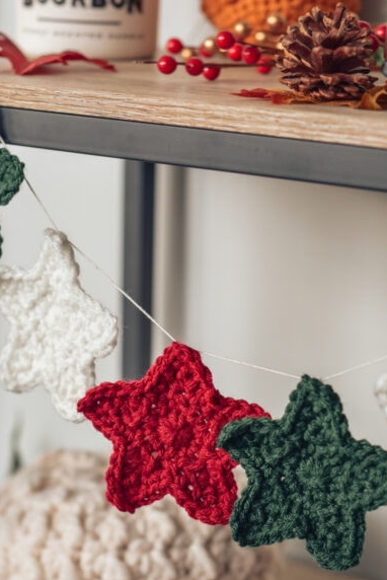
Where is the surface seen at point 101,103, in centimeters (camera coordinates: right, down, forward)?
(-5, -10, 57)

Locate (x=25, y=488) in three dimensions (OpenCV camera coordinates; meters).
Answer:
(-0.14, 0.16, 0.84)

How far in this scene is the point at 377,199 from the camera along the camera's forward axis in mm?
846

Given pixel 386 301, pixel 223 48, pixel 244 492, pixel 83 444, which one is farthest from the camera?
pixel 83 444

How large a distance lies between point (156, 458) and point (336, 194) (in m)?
0.37

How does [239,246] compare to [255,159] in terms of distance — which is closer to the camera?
[255,159]

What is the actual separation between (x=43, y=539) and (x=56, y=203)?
1.18ft

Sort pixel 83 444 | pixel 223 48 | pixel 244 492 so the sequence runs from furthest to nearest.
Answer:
pixel 83 444, pixel 223 48, pixel 244 492

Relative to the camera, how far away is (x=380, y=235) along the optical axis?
0.85 meters

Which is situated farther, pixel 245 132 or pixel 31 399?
pixel 31 399

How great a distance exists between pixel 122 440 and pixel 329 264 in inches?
14.0

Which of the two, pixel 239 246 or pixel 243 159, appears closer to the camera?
pixel 243 159

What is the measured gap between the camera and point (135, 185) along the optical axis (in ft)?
3.03

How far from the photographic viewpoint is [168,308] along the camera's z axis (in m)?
0.97

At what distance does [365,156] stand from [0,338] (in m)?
0.67

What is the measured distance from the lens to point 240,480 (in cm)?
80

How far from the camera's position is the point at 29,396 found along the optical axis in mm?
1065

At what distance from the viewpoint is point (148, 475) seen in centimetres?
57

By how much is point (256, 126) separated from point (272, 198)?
0.38 meters

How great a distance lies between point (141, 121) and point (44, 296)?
13 cm

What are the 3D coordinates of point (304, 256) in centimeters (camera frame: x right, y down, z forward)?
(10, -3, 89)

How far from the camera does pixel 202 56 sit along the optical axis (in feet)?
2.52

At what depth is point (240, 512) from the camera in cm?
52
